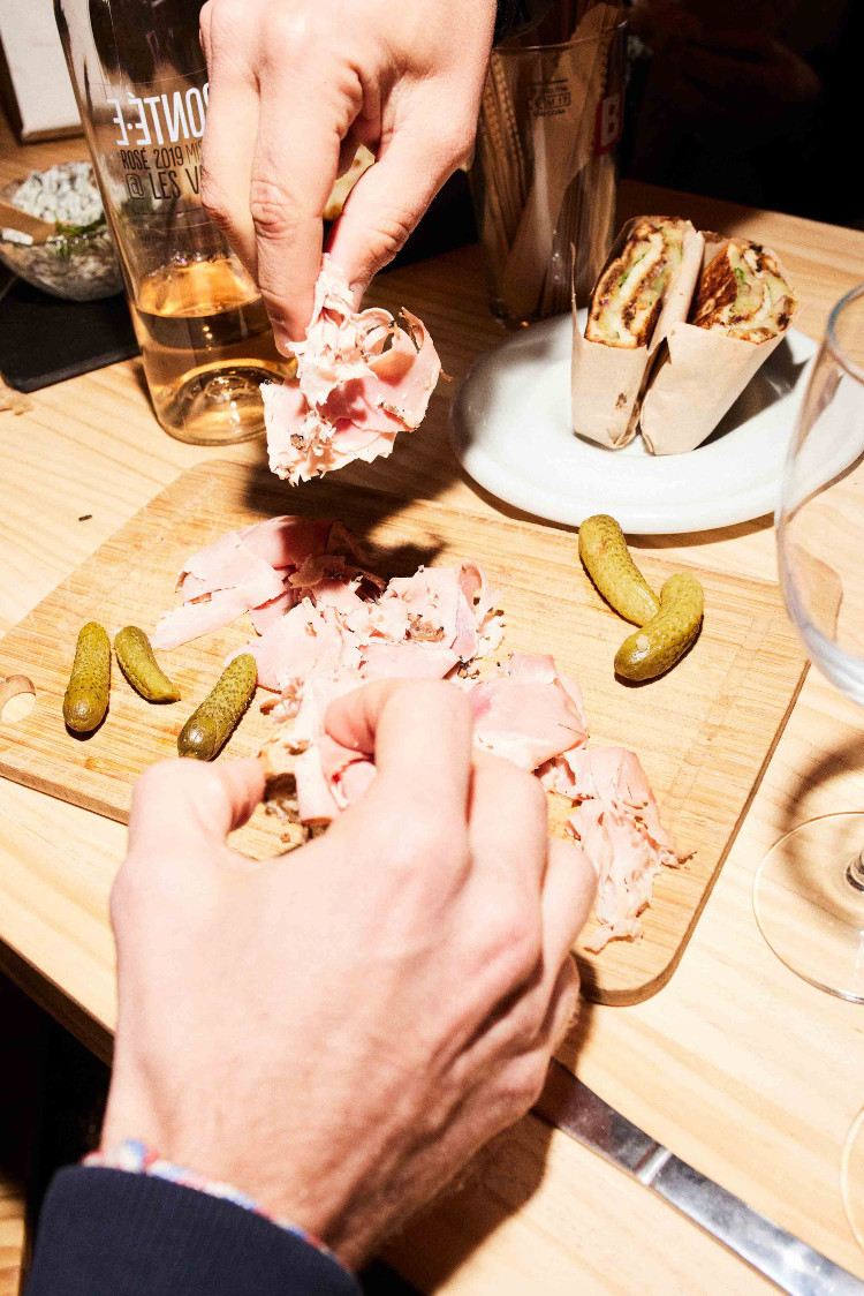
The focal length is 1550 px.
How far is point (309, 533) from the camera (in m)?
0.657
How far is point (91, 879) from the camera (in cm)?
56.0
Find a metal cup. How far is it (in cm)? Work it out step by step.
Location: (550, 167)
Opposite edges: (523, 323), (589, 9)
Size in pixels = √((589 - 523)² + (323 - 9)²) = 321 px
Physical size ≈ 15.8 cm
Distance = focal length × physical size / size in pixels = 1550 × 15.8 / 321 = 76.3 cm
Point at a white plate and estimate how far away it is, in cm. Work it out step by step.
Location: (630, 477)
Opposite edges: (451, 428), (782, 457)
Size in pixels = √((782 - 451)² + (457 - 428)²) = 332 px
Physical size ≈ 14.9 cm
Distance = focal length × physical size / size in pixels = 1550 × 14.9 / 332 = 69.6 cm
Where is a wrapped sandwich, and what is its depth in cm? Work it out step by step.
Location: (631, 323)
Opposite edges: (590, 437), (669, 217)
Size in pixels = √((669 - 590)² + (437 - 217)²) = 234 px
Physical size ≈ 10.3 cm
Distance = focal length × physical size / size in pixels = 1550 × 10.3 / 234 = 68.2 cm
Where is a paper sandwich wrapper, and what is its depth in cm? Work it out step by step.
Location: (622, 364)
Opposite edges: (585, 435), (692, 227)
Size in pixels = √((692 - 585)² + (435 - 227)²) = 234 px
Physical size ≈ 10.3 cm
Distance = focal length × physical size / size in pixels = 1550 × 10.3 / 234 = 68.2 cm
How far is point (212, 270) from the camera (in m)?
0.719
